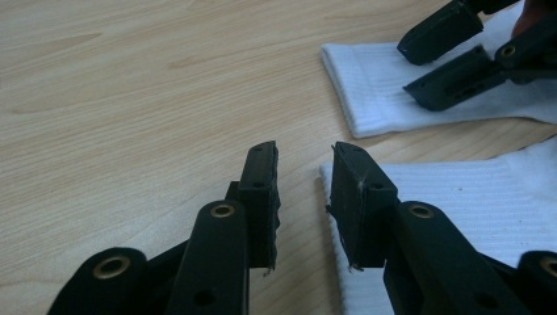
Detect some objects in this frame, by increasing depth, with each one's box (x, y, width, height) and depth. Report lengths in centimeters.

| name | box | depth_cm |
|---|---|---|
| white sock | [331, 136, 226, 179] | 13.4 |
| white sock | [322, 5, 235, 133] | 17.4 |

